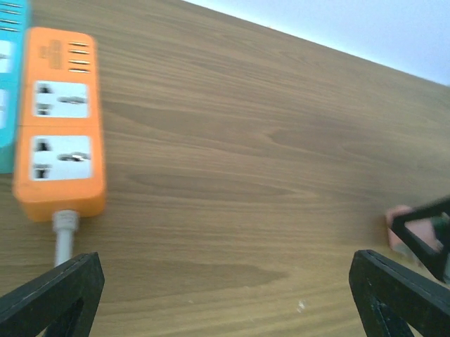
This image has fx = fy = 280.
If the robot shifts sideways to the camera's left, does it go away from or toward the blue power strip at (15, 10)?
Toward.
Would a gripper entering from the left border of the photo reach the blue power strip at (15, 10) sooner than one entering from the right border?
Yes.
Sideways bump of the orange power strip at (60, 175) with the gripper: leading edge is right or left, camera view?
Left.
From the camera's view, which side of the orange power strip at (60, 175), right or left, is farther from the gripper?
Left.
